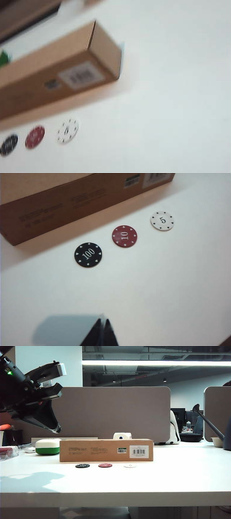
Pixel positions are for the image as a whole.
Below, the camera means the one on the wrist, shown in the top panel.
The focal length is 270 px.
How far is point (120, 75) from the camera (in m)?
0.381
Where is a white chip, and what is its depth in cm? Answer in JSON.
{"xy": [68, 131], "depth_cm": 37.2}
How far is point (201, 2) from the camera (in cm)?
37.3
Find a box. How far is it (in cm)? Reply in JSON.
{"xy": [40, 79], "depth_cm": 40.1}
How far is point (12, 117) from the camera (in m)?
0.493
